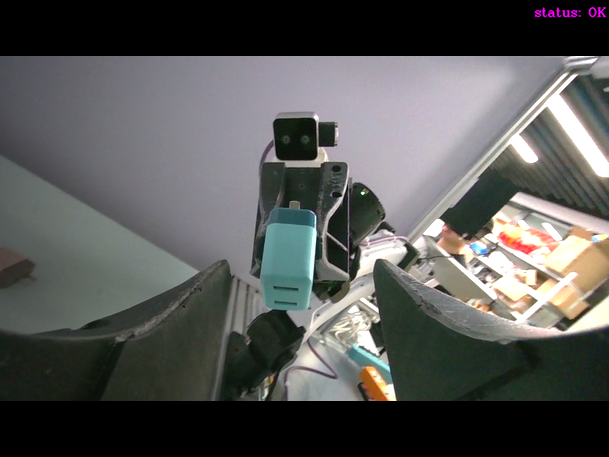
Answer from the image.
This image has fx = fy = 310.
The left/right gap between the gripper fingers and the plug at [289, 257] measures 0.6 cm to the left.
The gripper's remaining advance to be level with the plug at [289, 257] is 0.7 cm.
